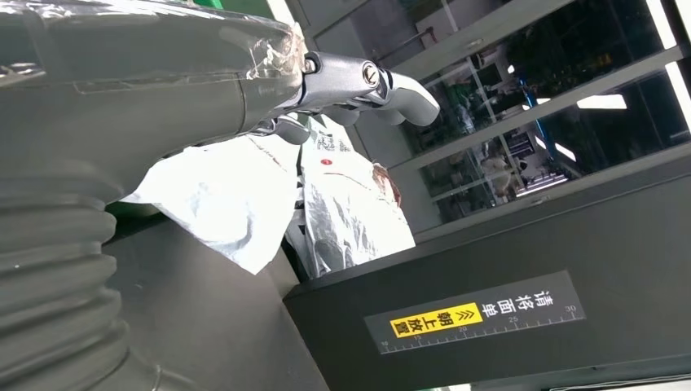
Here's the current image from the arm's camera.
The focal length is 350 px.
Does the spot at (441, 325) or the spot at (316, 242) sit farther from the camera?
Answer: the spot at (316, 242)
Is the spot at (598, 216) less than 50 cm out from the lens? Write 1 for yes and 0 for no.
Answer: 1
distance camera the spot at (523, 300)
Answer: approx. 32.2 cm
is the camera less than 10 cm away from the spot at (601, 269)
Write 1 for yes and 0 for no.
Answer: 0
Based on this photo, what's the distance between the spot at (316, 242) and the spot at (601, 269)?
Answer: approx. 32.7 cm
Could you estimate how far the spot at (609, 210) is from the camera?
Answer: approx. 28.0 cm
